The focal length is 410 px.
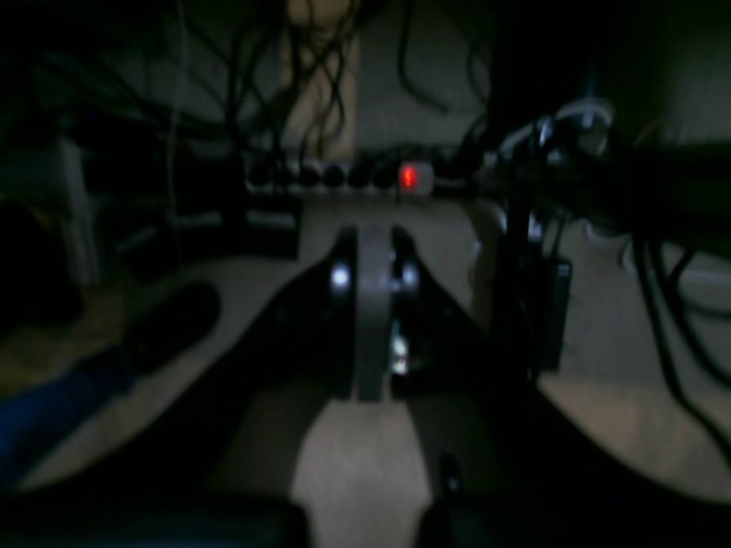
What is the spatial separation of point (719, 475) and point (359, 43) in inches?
37.08

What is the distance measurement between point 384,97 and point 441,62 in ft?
0.293

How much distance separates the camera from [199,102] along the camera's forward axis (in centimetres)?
62.9

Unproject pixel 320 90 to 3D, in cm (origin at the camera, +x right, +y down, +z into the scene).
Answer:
(-6.5, -26.4, 59.5)

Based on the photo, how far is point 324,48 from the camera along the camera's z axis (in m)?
0.590

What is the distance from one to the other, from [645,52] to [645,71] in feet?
0.075

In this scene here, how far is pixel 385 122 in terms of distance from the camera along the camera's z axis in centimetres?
60.2

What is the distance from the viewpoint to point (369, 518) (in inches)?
30.76

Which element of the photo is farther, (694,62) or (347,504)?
(347,504)

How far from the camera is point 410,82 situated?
0.588 m

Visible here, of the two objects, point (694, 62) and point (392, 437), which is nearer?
point (694, 62)

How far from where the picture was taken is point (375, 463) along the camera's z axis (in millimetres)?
757

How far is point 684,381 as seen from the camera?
709 millimetres

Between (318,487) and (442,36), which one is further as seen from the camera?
(318,487)

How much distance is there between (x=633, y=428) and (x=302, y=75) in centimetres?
80.4

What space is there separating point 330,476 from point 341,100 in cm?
65.8

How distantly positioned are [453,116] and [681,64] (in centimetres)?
29.1

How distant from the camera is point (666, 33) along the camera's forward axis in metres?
0.525

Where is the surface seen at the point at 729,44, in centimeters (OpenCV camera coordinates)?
(46.0, -29.0, 51.7)

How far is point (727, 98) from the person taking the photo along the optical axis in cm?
53.0

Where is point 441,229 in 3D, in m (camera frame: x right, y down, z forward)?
(0.122, -0.072, 0.668)
